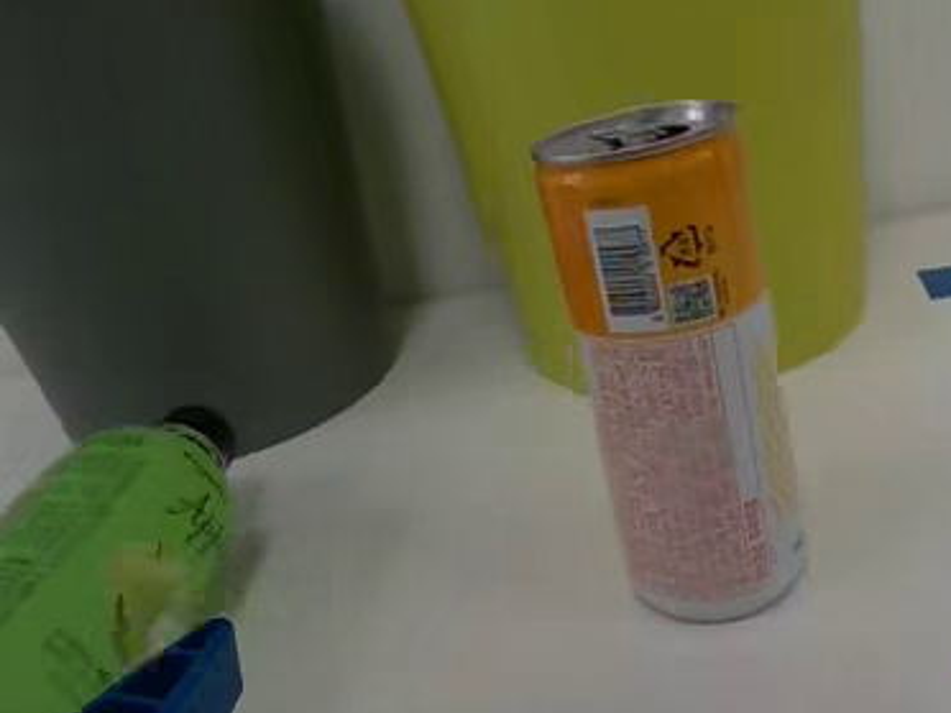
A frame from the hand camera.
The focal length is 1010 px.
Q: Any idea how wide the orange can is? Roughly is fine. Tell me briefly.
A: 2 inches
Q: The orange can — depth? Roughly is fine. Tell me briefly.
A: That's 9 inches.
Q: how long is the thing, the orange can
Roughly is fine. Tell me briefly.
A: around 6 inches
